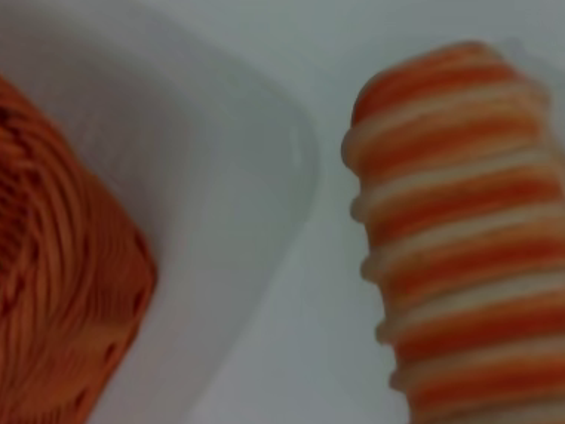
Query: Answer this for the image: the point at <123, 374> closer to the camera than the point at <414, 214>? (yes/no)
Result: No.
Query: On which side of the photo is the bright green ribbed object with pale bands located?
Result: The right, but it is orange, not green.
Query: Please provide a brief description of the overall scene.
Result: The photo is a blurry close-up of two objects on a pale, whitish surface. An orange object with a woven or ribbed texture is partly visible at the left edge and appears to cast a soft grey shadow, while a rounded, ridged object with orange and cream bands extends out of view on the right.
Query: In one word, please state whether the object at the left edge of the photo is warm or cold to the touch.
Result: Unknown
Query: does the camera sit more than 10 cm from the point at <491, 303>
(yes/no)
Result: Yes.
